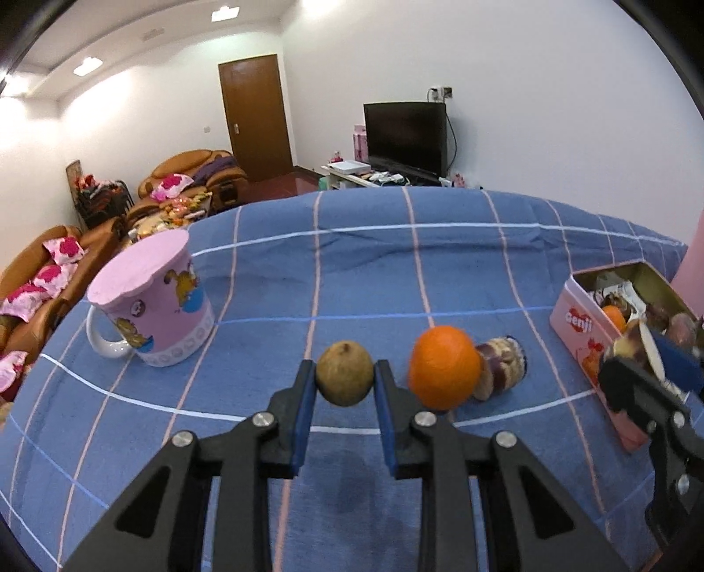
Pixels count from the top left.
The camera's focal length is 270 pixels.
In this image, the depth of point x=142, y=224 is roughly 1625 mm.
In this image, the depth of point x=448, y=368 is roughly 125 mm.
In this image, the depth of point x=573, y=287 is roughly 151 mm.
In this image, the depth of point x=214, y=276 is roughly 258 mm.
In this image, the depth of point x=389, y=176 is roughly 1605 mm.
